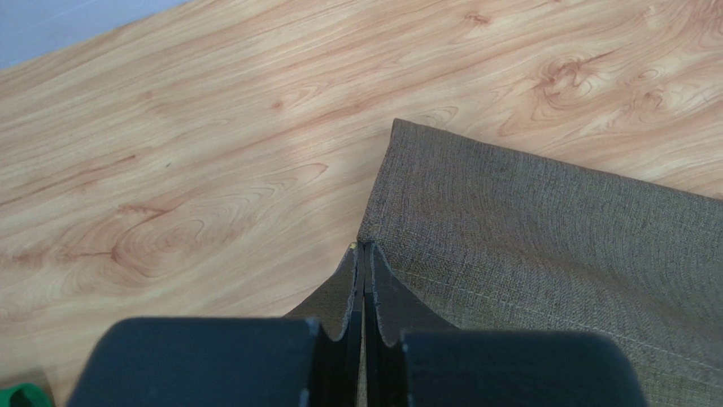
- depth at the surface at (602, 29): 0.25 m
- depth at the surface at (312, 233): 0.23 m
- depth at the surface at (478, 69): 0.25 m
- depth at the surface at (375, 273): 0.11 m
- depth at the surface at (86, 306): 0.23 m
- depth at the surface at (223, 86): 0.25 m
